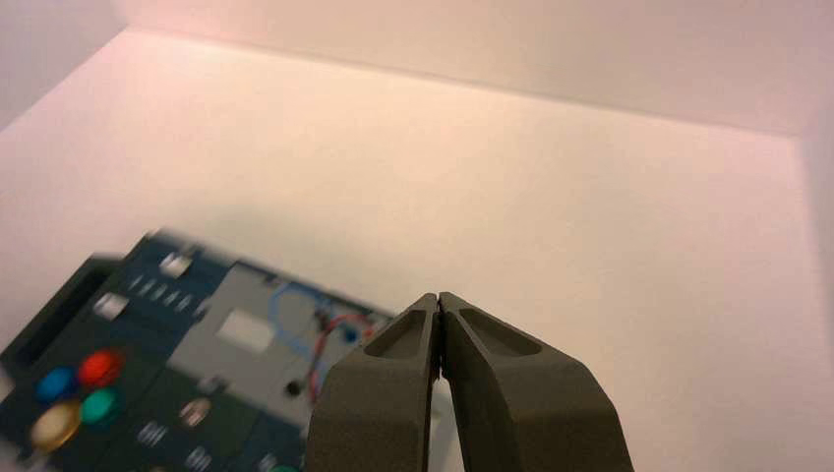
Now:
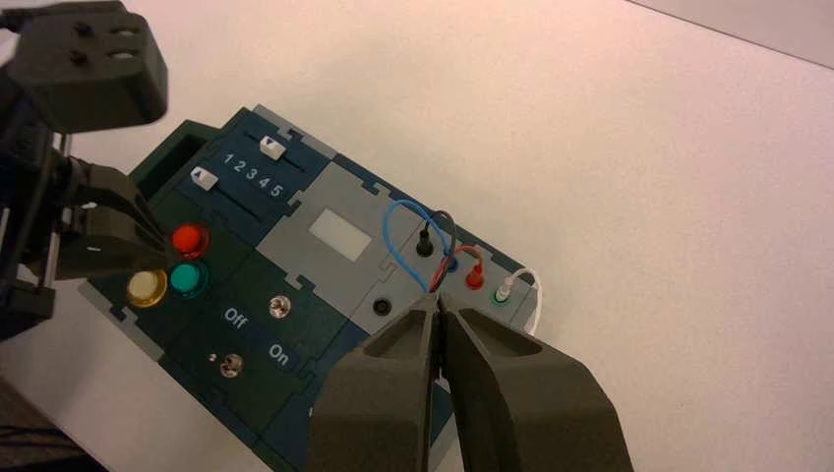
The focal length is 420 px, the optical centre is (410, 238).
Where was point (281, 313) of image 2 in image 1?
[197, 418]
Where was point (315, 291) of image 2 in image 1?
[230, 388]
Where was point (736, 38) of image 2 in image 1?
[563, 103]
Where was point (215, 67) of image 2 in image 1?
[122, 200]
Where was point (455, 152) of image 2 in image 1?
[353, 236]
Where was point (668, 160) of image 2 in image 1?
[532, 207]
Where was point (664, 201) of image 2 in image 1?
[535, 241]
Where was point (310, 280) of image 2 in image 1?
[225, 378]
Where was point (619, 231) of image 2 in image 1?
[504, 275]
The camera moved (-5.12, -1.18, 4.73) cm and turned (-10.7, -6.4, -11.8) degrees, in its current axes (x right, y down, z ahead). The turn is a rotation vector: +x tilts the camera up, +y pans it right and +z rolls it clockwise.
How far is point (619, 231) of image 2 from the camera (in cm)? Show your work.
In image 1: (504, 275)
Lens distortion: small
Corrected for the turn = (504, 275) rotated by (10.7, 6.4, 11.8) degrees = (552, 221)
Shift in x = 552 - 619 = -67 px
Pixels from centre = 552 - 410 = 142 px
Depth = (focal length × move right - pixels from centre × move ahead) / shift = (420 × (-5.12) - 142 × 4.73) / (-67) = (-2150.4 - 671.66) / (-67) = -2822.06 / (-67) = 42.1 cm
